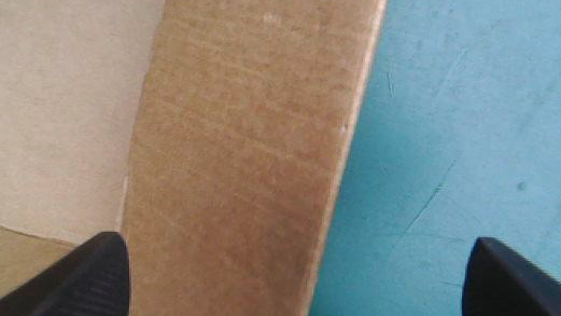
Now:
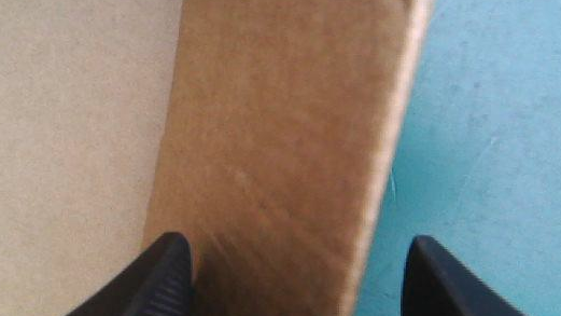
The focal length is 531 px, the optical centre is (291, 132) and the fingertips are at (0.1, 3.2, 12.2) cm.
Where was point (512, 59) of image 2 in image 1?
out of view
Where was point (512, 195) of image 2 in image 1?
[477, 91]
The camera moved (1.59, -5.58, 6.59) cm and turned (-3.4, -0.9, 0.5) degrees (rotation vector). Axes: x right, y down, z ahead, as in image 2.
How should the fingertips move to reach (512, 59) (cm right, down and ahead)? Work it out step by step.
Same point in image 1: out of view, so can't triangulate
Depth ≈ 17.4 cm
Right of the camera = (x - centre x) · depth / focal length = (512 - 291) · 17.4 / 531 = 7.2 cm
Down from the camera = (y - centre y) · depth / focal length = (59 - 132) · 17.4 / 531 = -2.4 cm
From the fingertips = (right, down, depth) - fingertips = (7.2, -2.4, 17.4) - (0.1, 3.2, 12.2) = (7.1, -5.6, 5.2) cm
Between the fingers? no
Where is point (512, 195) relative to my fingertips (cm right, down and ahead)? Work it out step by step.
Same point in image 1: (477, 91)
Lens distortion: small
Without the rotation = (477, 91) rotated by (3.4, 0.9, -0.5) degrees = (487, 57)
Shift in y = 57 - 195 = -138 px
Pixels from centre = 57 - 132 = -75 px
Depth = (focal length · move down - pixels from centre · move ahead) / shift = (531 · (-5.58) - (-75) · 6.59) / (-138) = (-2962.98 - (-494.25)) / (-138) = -2468.73 / (-138) = 17.9 cm
Right of the camera = (x - centre x) · depth / focal length = (512 - 291) · 17.9 / 531 = 7.4 cm
Down from the camera = (y - centre y) · depth / focal length = (195 - 132) · 17.9 / 531 = 2.1 cm
From the fingertips = (right, down, depth) - fingertips = (7.4, 2.1, 17.9) - (0.1, 3.2, 12.2) = (7.3, -1.1, 5.7) cm
Between the fingers? no
